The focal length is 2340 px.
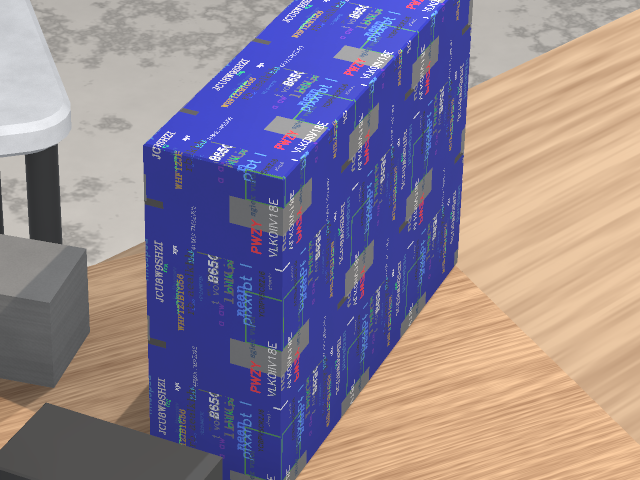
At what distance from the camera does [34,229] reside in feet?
6.536

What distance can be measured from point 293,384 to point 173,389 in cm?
5.2

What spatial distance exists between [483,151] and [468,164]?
1.6 cm

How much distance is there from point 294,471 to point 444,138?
181mm

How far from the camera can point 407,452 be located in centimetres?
101.8

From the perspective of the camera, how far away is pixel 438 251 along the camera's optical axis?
111.3 centimetres

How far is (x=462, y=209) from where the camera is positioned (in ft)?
3.917

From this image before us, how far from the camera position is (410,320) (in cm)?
109.8

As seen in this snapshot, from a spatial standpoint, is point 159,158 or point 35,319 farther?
point 35,319

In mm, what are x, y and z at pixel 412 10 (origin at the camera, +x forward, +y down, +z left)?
(1025, -101, -41)

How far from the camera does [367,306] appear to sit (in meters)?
1.034

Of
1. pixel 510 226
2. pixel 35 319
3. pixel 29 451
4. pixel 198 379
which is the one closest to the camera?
pixel 29 451

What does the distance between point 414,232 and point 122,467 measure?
228mm

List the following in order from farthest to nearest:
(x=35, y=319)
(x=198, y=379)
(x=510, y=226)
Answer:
(x=510, y=226), (x=35, y=319), (x=198, y=379)

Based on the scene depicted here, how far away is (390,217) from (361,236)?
1.34 inches

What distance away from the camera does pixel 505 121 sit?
1272 millimetres

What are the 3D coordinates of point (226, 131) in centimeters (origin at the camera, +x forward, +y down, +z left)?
(93.2, -4.3, 3.7)

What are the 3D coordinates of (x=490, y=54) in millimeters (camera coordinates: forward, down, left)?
(3029, -240, -221)

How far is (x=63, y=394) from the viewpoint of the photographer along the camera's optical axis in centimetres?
104.9

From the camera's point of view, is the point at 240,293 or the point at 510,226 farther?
the point at 510,226

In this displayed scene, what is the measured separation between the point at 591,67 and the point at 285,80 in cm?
39.6

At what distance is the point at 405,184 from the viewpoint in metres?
1.042
